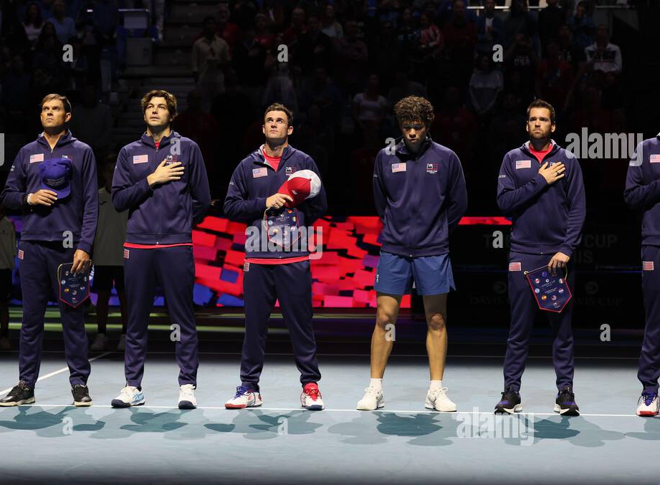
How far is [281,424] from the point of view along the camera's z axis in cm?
739

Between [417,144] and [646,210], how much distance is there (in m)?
1.70

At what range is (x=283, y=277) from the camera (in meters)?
8.00

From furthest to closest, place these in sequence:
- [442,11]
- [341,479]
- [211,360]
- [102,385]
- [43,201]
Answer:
[442,11] → [211,360] → [102,385] → [43,201] → [341,479]

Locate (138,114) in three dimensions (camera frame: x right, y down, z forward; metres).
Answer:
(-3.33, -2.23, 19.20)

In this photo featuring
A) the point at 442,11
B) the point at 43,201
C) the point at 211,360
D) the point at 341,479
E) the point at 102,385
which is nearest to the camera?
the point at 341,479

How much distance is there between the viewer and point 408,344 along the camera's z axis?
41.0 feet

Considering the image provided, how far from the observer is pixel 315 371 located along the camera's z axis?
8.07m

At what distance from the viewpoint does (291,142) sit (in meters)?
15.9

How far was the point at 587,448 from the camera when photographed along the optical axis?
6.64m

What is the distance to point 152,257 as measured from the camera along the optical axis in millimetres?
7969

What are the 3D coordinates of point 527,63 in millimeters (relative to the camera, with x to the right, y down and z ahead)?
(2992, -2711, 17004)

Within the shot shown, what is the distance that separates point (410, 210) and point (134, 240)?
2.01 m

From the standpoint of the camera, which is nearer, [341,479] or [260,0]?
[341,479]

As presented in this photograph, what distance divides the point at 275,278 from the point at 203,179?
91cm

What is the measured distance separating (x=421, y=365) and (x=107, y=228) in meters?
3.77

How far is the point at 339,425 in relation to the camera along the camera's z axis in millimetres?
7396

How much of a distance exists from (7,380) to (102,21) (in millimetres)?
11488

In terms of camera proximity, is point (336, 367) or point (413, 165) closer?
point (413, 165)

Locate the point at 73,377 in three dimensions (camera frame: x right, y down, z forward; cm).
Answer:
(-189, 99, 807)

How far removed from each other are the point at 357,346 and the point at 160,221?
15.6 ft

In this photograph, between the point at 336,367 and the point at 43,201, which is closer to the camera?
the point at 43,201

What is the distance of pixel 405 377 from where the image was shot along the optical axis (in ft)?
32.6
